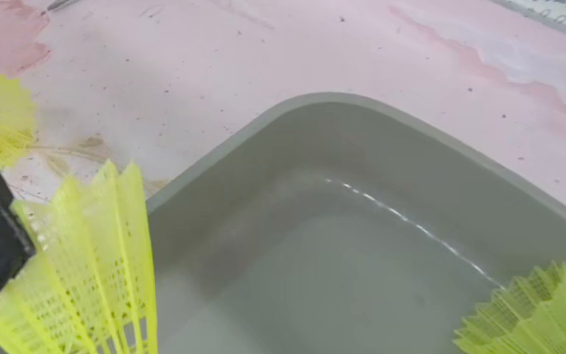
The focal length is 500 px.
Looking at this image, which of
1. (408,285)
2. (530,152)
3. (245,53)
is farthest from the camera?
(245,53)

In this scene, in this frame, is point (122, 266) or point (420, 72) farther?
point (420, 72)

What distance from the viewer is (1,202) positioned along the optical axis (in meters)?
0.095

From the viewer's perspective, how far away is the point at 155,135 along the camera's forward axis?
0.372 meters

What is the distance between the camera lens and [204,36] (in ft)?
1.462

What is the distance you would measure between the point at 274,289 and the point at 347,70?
0.665ft

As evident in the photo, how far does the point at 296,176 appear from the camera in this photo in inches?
13.81

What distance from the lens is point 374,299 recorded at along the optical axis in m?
0.313

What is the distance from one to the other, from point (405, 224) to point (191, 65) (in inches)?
8.24

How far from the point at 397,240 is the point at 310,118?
9.2 cm

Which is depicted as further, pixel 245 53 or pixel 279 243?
pixel 245 53

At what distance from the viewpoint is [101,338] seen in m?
0.112

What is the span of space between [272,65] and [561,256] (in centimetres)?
24.0

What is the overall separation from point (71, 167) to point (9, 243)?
27.1 cm

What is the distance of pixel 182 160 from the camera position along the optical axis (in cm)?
36.1

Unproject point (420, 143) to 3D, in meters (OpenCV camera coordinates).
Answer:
(0.076, -0.017, 0.320)

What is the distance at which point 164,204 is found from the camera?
0.263 metres

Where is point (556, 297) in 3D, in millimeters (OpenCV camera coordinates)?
(124, 55, 267)

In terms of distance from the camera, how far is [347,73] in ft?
1.426

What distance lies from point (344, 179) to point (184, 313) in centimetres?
14.0

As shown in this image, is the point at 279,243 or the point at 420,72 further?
the point at 420,72

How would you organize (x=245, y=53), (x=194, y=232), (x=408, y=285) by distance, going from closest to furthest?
1. (x=194, y=232)
2. (x=408, y=285)
3. (x=245, y=53)

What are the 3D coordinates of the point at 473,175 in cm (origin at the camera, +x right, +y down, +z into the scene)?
(10.2, 0.1, 31.1)
